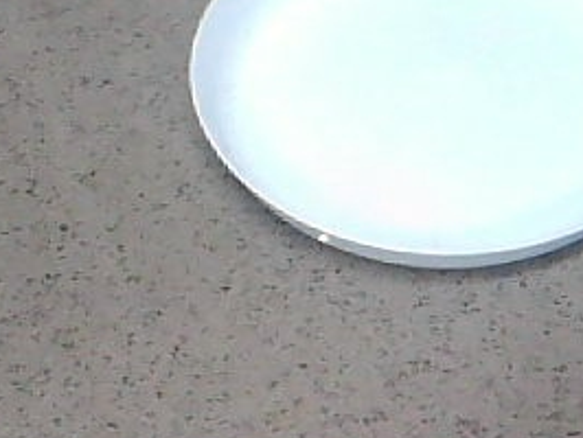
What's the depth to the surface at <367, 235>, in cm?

35.4 centimetres

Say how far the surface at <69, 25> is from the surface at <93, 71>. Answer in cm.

3.0 centimetres

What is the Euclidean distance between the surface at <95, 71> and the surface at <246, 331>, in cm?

13.9 centimetres

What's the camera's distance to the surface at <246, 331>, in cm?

34.2 centimetres

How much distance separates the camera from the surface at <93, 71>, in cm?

42.5 centimetres

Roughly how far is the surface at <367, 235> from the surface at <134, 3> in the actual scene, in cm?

16.0 centimetres

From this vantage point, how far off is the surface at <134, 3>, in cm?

44.9 centimetres

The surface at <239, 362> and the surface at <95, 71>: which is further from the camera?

The surface at <95, 71>

